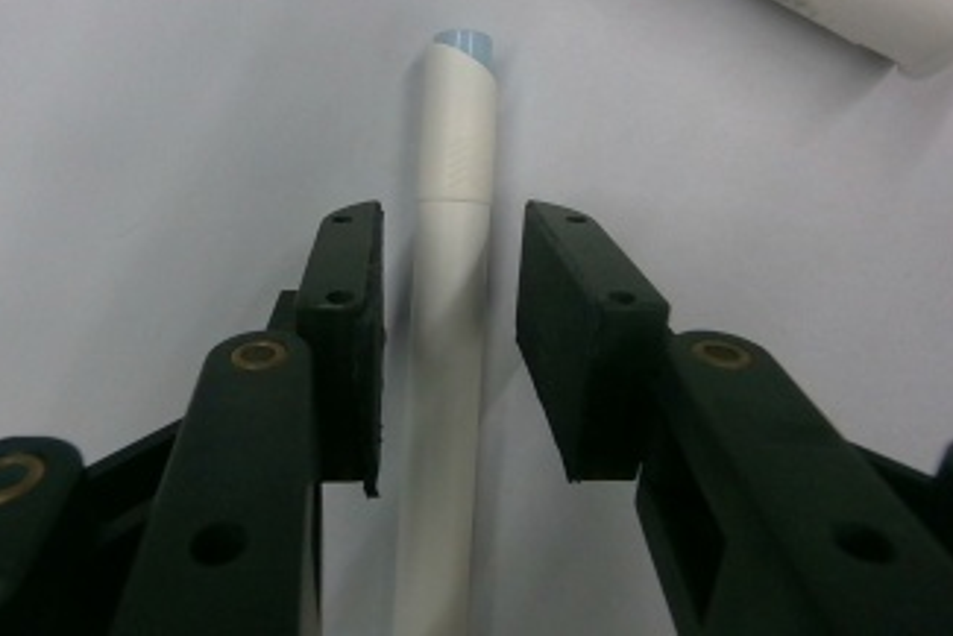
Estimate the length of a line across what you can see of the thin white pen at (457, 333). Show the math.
Real size ≈ 1.2 cm
Edge pixels: (413, 331), (486, 335)
Apparent size = sqrt((486 - 413)^2 + (335 - 331)^2) = 73 px
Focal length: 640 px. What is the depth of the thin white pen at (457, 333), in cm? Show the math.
Distance = focal length * real size / apparent size = 640 * 1.2 / 73 = 10.5 cm
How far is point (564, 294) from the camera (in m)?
0.08
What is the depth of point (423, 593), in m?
0.10
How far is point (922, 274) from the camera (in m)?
0.11
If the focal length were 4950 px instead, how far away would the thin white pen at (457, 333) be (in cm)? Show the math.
Distance = focal length * real size / apparent size = 4950 * 1.2 / 73 = 81.4 cm
